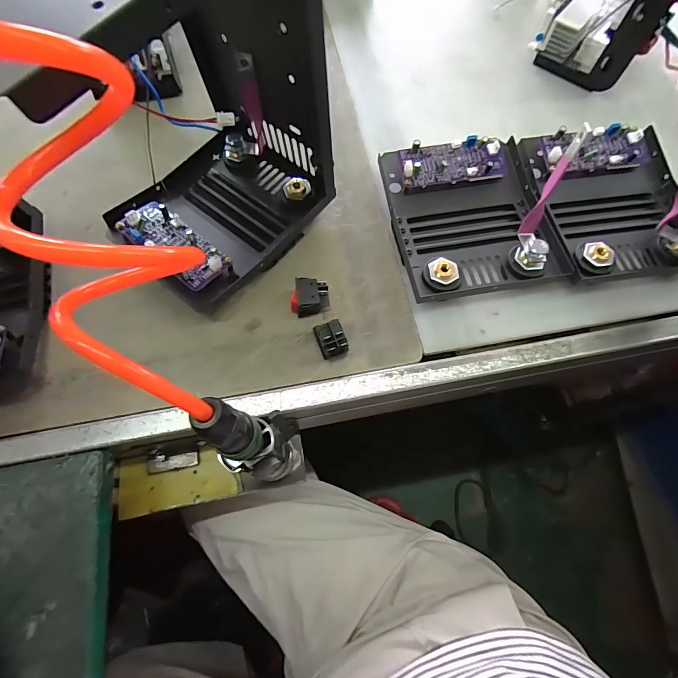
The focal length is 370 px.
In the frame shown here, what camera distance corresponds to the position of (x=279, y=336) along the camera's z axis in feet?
1.162

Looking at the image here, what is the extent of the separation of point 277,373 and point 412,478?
0.807 metres

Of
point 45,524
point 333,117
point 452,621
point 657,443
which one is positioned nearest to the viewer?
point 45,524

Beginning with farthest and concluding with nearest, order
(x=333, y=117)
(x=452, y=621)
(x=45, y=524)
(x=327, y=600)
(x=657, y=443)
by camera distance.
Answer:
(x=657, y=443) > (x=333, y=117) > (x=327, y=600) > (x=452, y=621) > (x=45, y=524)

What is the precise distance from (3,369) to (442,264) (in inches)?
15.67

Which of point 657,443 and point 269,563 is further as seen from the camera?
point 657,443

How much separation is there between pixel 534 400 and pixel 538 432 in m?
0.114

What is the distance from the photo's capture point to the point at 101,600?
27.6 cm

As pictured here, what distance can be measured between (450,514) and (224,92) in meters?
1.035

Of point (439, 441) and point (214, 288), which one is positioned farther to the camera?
point (439, 441)

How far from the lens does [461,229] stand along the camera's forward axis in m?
0.394

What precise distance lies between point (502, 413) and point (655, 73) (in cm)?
78.4

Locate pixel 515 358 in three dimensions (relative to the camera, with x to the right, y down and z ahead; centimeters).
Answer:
(16.2, 1.8, 33.9)

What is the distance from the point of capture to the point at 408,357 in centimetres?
34.6

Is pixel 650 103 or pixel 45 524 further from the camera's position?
pixel 650 103

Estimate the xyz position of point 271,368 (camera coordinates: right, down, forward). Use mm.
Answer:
(-63, 28, 342)

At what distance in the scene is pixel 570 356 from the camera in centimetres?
34.4

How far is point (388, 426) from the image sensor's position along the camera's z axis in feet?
3.381

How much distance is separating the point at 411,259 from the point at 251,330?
17.3 centimetres

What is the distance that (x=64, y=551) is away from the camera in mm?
280

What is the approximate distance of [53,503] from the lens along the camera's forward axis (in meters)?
0.293

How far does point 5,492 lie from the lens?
29.4cm

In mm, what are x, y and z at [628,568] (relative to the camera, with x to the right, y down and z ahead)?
(724, 573, 918)
